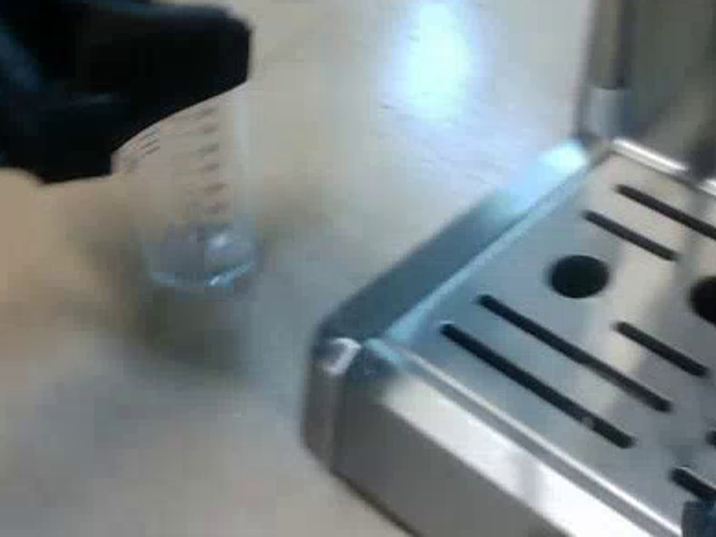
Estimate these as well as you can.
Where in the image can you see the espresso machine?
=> x=676, y=368
